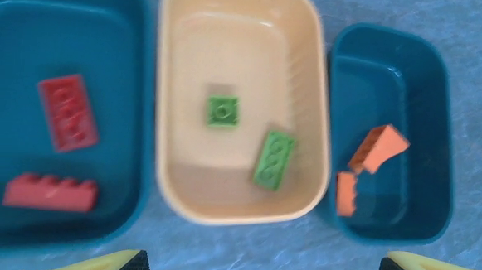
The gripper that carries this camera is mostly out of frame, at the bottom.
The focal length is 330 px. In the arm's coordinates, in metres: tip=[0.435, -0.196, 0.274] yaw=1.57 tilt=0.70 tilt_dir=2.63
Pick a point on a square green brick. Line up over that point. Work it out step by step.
Square green brick: pixel (222, 115)
Where the gripper would land: (171, 215)
Offset right in the image: about 0.048 m
Offset up in the image: about 0.103 m
Image right, in the arm's axes = (cos(yaw), sin(yaw)) = (cos(1.57), sin(1.57)) = (0.001, 1.000)
Image up, in the arm's axes = (-sin(yaw), cos(yaw)) = (-1.000, 0.001)
Move = offset right * image right + offset up * image up = 0.048 * (0.001, 1.000) + 0.103 * (-1.000, 0.001) = (-0.103, 0.048) m
New position = tip + move = (0.435, -0.196) + (-0.103, 0.048) = (0.332, -0.148) m
Distance to move = sqrt((-0.103)^2 + 0.048^2) = 0.114 m
Lined up before the move (within 0.02 m)? 0.114 >= 0.02, so no
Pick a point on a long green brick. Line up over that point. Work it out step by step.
Long green brick: pixel (275, 155)
Where the gripper would land: (171, 215)
Offset right in the image: about 0.110 m
Offset up in the image: about 0.064 m
Image right, in the arm's axes = (cos(yaw), sin(yaw)) = (cos(1.57), sin(1.57)) = (0.001, 1.000)
Image up, in the arm's axes = (-sin(yaw), cos(yaw)) = (-1.000, 0.001)
Move = offset right * image right + offset up * image up = 0.110 * (0.001, 1.000) + 0.064 * (-1.000, 0.001) = (-0.064, 0.110) m
New position = tip + move = (0.435, -0.196) + (-0.064, 0.110) = (0.371, -0.086) m
Distance to move = sqrt((-0.064)^2 + 0.110^2) = 0.127 m
Lined up before the move (within 0.02 m)? 0.127 >= 0.02, so no
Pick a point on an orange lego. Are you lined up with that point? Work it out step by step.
Orange lego: pixel (384, 142)
Where the gripper would land: (171, 215)
Offset right in the image: about 0.241 m
Offset up in the image: about 0.079 m
Image right, in the arm's axes = (cos(yaw), sin(yaw)) = (cos(1.57), sin(1.57)) = (0.001, 1.000)
Image up, in the arm's axes = (-sin(yaw), cos(yaw)) = (-1.000, 0.001)
Move = offset right * image right + offset up * image up = 0.241 * (0.001, 1.000) + 0.079 * (-1.000, 0.001) = (-0.079, 0.241) m
New position = tip + move = (0.435, -0.196) + (-0.079, 0.241) = (0.356, 0.045) m
Distance to move = sqrt((-0.079)^2 + 0.241^2) = 0.254 m
Lined up (within 0.02 m)? 0.254 >= 0.02, so no
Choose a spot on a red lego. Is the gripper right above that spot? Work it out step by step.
Red lego: pixel (63, 94)
Where the gripper would land: (171, 215)
Offset right in the image: about -0.101 m
Offset up in the image: about 0.113 m
Image right, in the arm's axes = (cos(yaw), sin(yaw)) = (cos(1.57), sin(1.57)) = (0.001, 1.000)
Image up, in the arm's axes = (-sin(yaw), cos(yaw)) = (-1.000, 0.001)
Move = offset right * image right + offset up * image up = -0.101 * (0.001, 1.000) + 0.113 * (-1.000, 0.001) = (-0.113, -0.101) m
New position = tip + move = (0.435, -0.196) + (-0.113, -0.101) = (0.322, -0.297) m
Distance to move = sqrt((-0.113)^2 + (-0.101)^2) = 0.152 m
Lined up (within 0.02 m)? 0.152 >= 0.02, so no
